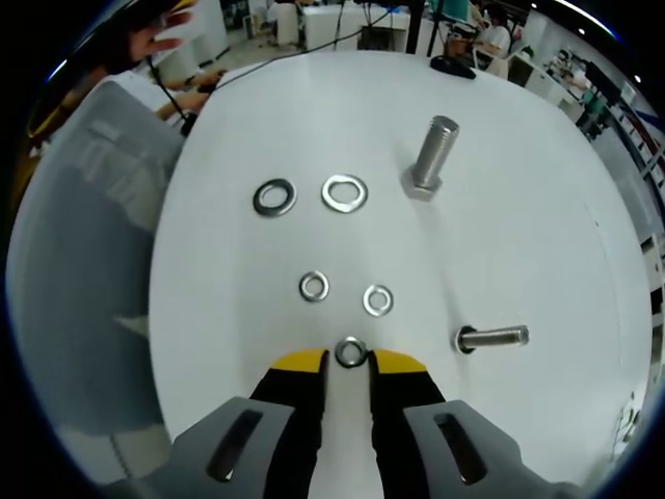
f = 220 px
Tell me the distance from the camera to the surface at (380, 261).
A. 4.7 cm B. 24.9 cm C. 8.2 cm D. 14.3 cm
D.
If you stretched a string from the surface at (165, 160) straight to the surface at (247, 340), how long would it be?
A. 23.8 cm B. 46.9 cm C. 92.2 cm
A.
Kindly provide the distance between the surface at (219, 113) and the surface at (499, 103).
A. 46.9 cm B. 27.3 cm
A.
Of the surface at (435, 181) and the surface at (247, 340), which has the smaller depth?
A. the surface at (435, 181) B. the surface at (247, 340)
B.
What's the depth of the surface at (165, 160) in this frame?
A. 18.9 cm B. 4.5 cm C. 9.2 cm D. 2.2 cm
A.
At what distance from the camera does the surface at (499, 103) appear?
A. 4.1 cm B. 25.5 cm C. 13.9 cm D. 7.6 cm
B.
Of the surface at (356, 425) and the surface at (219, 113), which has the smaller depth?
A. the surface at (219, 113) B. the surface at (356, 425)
B.
